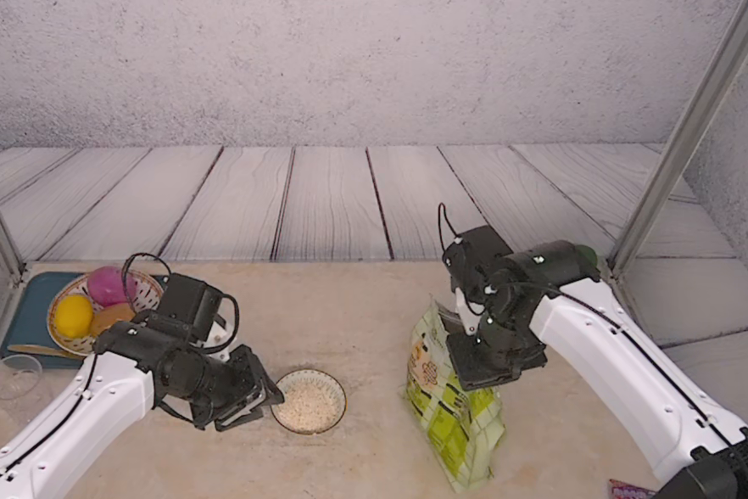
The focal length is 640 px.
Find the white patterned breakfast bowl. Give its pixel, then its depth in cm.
(315, 401), 98.0 cm
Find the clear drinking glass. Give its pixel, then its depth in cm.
(13, 376), 103.0 cm
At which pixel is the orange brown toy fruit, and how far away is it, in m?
(108, 314), 1.087 m
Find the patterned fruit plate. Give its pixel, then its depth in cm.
(147, 284), 116.2 cm
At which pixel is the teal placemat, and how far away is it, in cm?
(26, 324), 113.7 cm
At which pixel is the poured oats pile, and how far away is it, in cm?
(315, 401), 98.1 cm
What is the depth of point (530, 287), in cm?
57.7
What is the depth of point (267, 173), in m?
1.12
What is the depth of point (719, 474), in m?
0.46
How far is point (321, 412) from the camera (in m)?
0.98
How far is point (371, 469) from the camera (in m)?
0.96
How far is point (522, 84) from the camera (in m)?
0.99
